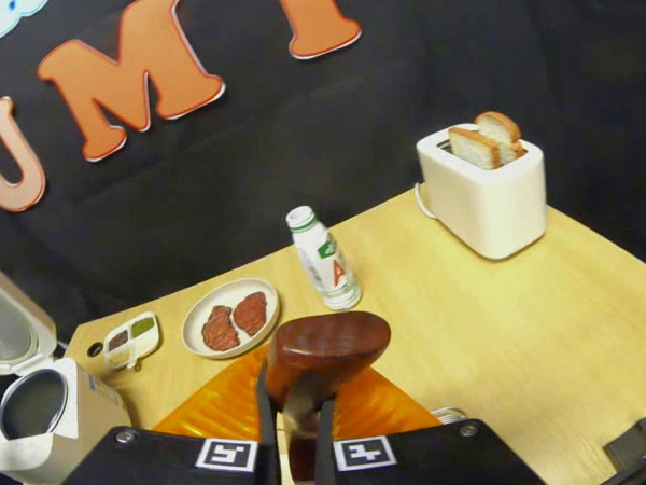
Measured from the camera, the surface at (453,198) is 502 millimetres away.
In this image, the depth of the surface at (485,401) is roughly 324 millimetres.
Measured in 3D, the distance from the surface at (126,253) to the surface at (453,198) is 787 millimetres.
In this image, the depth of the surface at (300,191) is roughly 782 millimetres.
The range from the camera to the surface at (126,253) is 807 millimetres.
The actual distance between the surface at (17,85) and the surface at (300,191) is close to 764 millimetres.
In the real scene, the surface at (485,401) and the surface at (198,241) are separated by 727 millimetres, point to point.
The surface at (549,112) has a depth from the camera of 710 millimetres.
